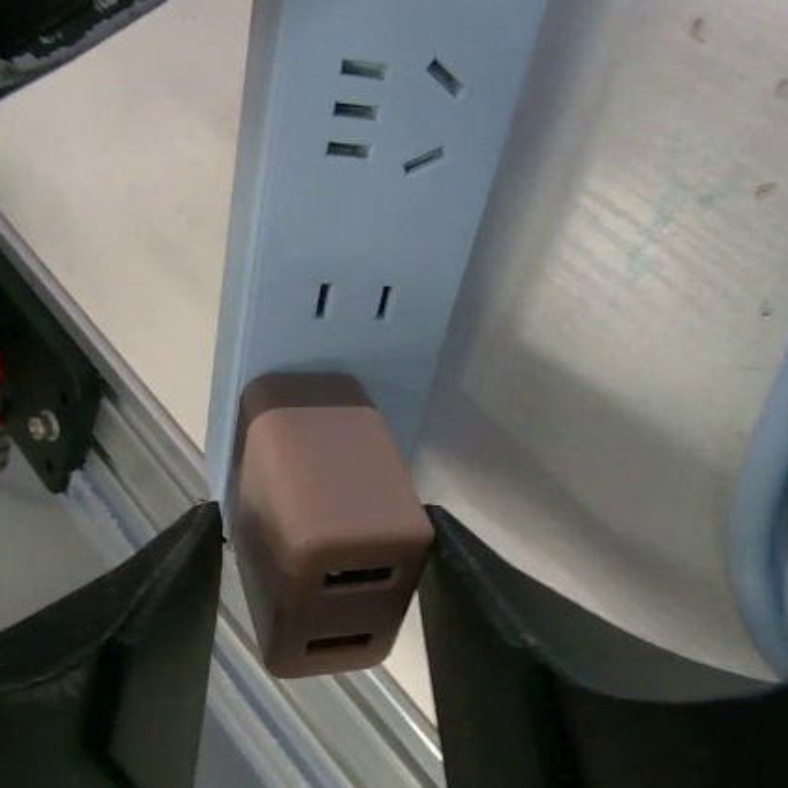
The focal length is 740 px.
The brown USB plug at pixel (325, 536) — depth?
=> 11.7 cm
